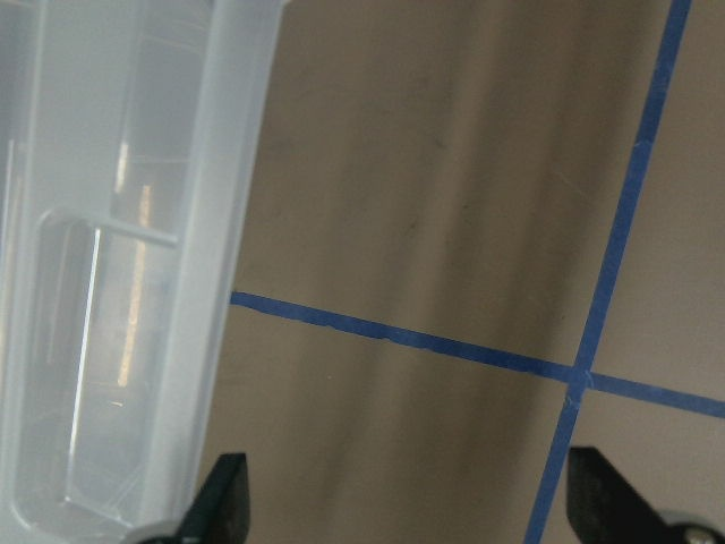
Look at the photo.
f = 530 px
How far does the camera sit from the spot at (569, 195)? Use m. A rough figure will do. 0.30 metres.
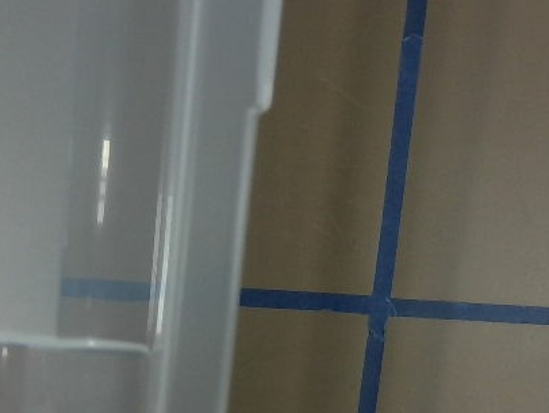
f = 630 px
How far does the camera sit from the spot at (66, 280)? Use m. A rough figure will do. 0.31 metres.
